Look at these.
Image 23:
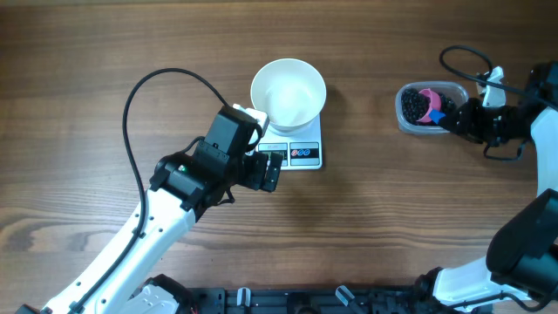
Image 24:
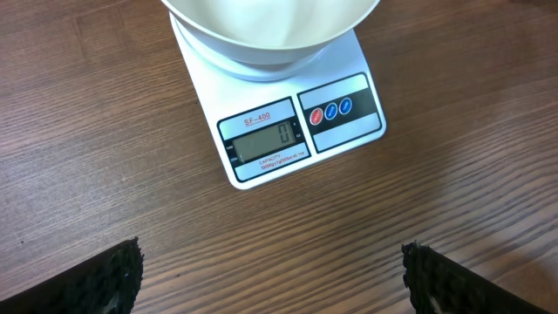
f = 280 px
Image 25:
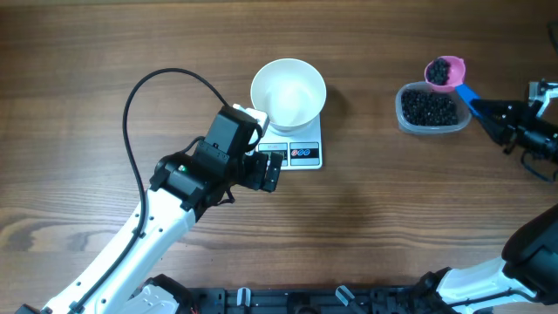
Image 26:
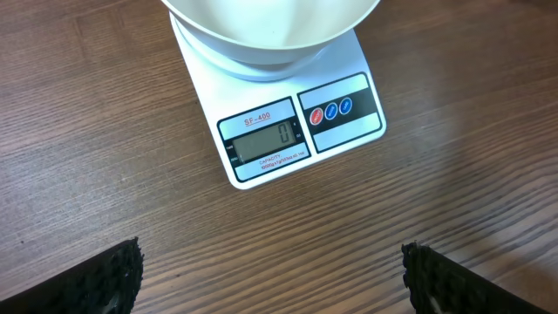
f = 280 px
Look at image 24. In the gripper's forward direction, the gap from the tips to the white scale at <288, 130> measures 15.9 centimeters.
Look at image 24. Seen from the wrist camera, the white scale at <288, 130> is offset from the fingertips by 0.8 centimeters right.
